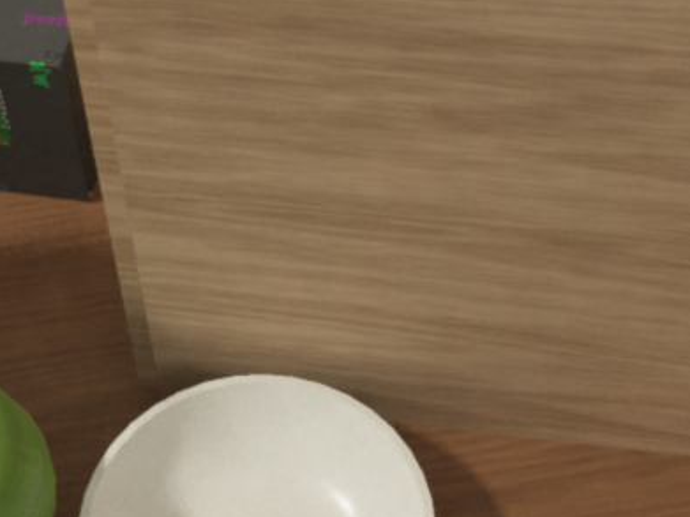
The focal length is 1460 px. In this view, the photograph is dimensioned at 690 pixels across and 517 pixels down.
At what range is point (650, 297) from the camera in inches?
17.77

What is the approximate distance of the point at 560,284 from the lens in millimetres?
452

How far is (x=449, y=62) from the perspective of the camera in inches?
15.06

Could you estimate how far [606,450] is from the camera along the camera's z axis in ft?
1.714

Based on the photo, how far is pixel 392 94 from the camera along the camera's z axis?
1.294 feet

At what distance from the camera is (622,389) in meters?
0.493

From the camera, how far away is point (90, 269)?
1.870ft

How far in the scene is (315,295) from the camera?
18.60 inches

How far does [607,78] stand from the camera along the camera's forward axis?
0.380m
